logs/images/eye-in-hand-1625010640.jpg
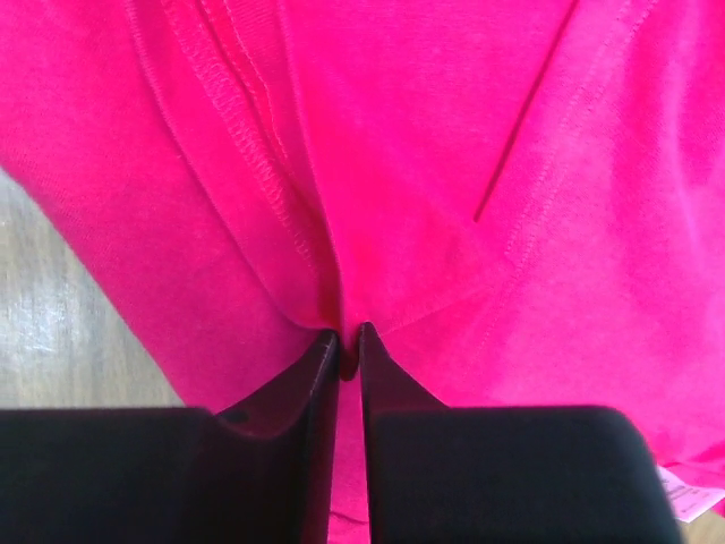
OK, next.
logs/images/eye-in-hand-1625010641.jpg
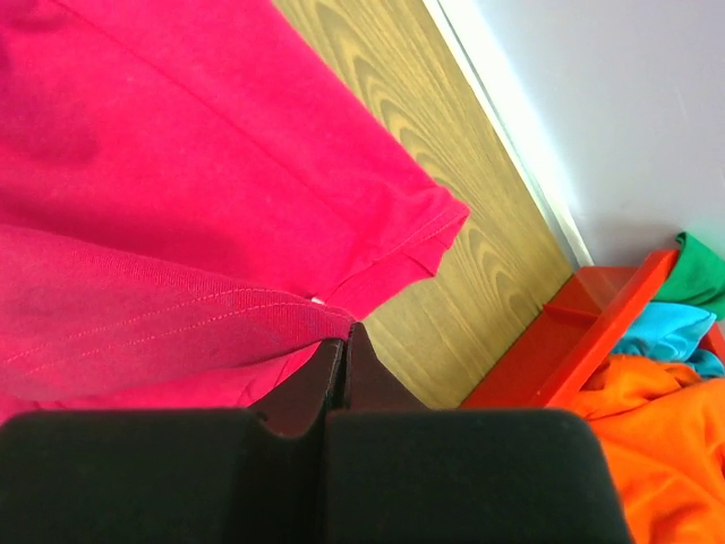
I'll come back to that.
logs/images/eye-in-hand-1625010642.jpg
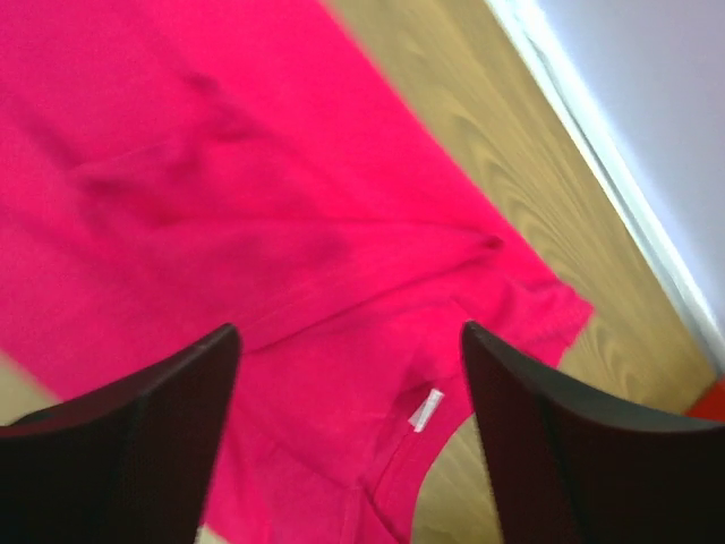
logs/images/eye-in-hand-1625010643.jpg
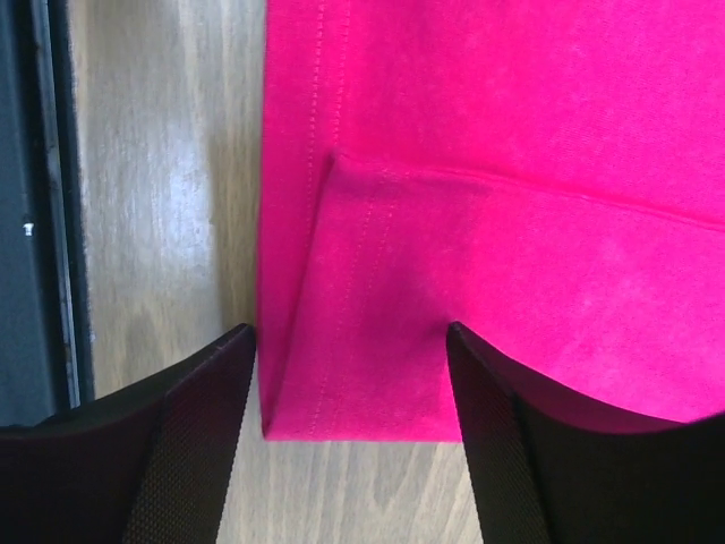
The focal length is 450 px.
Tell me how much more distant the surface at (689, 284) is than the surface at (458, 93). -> 3.4 cm
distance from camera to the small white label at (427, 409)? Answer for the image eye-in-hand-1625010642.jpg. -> 27.0 cm
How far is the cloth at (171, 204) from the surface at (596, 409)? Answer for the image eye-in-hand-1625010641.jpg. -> 28.0 cm
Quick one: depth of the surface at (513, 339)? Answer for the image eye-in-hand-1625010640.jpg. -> 16.9 cm
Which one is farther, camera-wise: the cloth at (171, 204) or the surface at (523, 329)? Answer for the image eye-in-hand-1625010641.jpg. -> the surface at (523, 329)
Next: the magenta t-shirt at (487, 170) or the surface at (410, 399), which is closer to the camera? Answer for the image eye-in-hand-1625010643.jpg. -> the magenta t-shirt at (487, 170)
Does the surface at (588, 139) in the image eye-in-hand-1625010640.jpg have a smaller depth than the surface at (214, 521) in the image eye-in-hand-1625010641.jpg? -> no
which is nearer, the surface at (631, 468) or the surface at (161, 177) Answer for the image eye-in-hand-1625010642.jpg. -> the surface at (631, 468)
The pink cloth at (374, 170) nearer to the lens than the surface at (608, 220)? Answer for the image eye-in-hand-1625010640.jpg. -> yes
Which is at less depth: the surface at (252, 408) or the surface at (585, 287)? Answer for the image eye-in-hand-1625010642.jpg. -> the surface at (252, 408)
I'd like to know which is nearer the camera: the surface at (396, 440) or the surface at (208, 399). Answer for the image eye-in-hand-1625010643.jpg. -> the surface at (208, 399)
